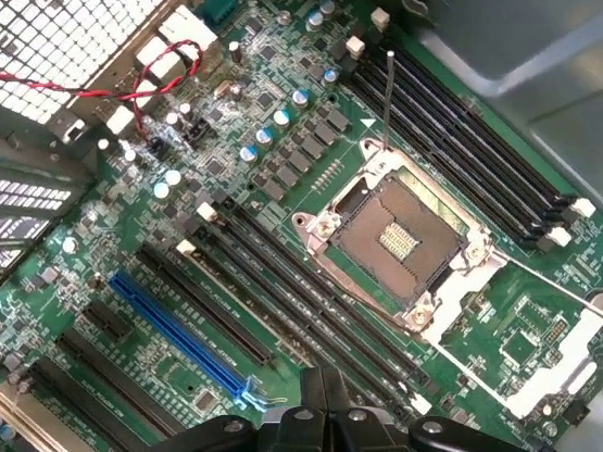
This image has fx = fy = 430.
The 3D distance between the open socket at pixel <398, 238> and the point at <26, 278> comes to twenty centimetres.
The camera sees the open socket at pixel <398, 238> at a depth of twenty-four centimetres.
The point at <409, 325> lies at roughly twenty-three centimetres from the camera.
